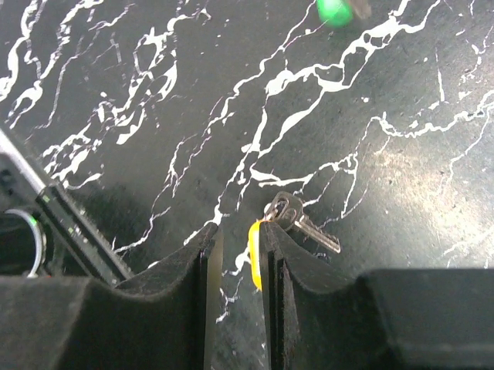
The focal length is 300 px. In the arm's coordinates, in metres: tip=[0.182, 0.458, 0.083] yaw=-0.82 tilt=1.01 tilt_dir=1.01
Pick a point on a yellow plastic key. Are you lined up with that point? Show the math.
Yellow plastic key: pixel (252, 227)
Where the gripper would land, going straight down: (267, 219)
Offset right in the image ≈ -0.009 m
Offset up in the image ≈ -0.007 m
Image right, in the arm's axes = (cos(yaw), sin(yaw)) = (cos(-0.82), sin(-0.82)) = (0.682, -0.731)
Image up, in the arm's axes = (-sin(yaw), cos(yaw)) = (0.731, 0.682)
Move = offset right * image right + offset up * image up = -0.009 * (0.682, -0.731) + (-0.007) * (0.731, 0.682) = (-0.011, 0.002) m
Target = tip + move = (0.182, 0.458) + (-0.011, 0.002) = (0.171, 0.460) m
Distance to move = sqrt((-0.011)^2 + 0.002^2) = 0.011 m
Lined up (within 0.02 m)? 0.011 < 0.02, so yes
